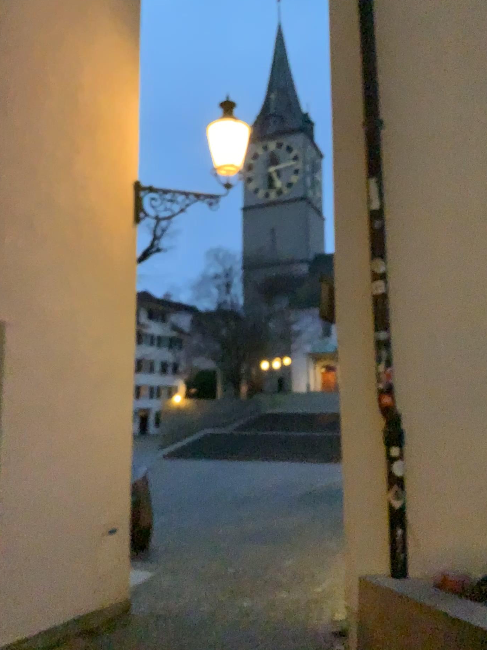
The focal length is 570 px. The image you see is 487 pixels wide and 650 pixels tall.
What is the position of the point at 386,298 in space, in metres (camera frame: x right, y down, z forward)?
(0.94, -0.18, 3.77)

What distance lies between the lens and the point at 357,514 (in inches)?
141

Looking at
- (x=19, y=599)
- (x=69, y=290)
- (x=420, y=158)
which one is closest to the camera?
(x=420, y=158)

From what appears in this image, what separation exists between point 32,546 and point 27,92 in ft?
11.1

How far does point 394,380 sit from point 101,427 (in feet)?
8.62

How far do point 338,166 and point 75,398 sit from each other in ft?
9.04

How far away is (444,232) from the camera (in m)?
3.62

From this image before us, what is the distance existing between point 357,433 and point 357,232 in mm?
1304

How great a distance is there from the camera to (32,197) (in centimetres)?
431

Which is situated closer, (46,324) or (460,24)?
(460,24)

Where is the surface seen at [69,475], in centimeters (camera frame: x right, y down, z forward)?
(-139, 120, 456)

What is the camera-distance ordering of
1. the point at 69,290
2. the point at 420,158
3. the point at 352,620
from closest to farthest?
the point at 352,620, the point at 420,158, the point at 69,290

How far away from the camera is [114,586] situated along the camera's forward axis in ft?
16.1

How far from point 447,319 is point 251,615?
2.83 m

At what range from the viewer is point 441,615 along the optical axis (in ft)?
9.48

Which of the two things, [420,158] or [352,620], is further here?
[420,158]

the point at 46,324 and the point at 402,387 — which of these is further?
the point at 46,324

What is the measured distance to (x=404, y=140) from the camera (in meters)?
3.80

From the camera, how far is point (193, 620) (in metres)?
4.57

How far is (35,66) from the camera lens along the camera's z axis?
14.6 ft

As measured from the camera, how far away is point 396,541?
3.62 m

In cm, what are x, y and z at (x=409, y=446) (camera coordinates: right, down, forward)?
(104, 75, 356)

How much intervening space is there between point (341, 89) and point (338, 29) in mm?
452
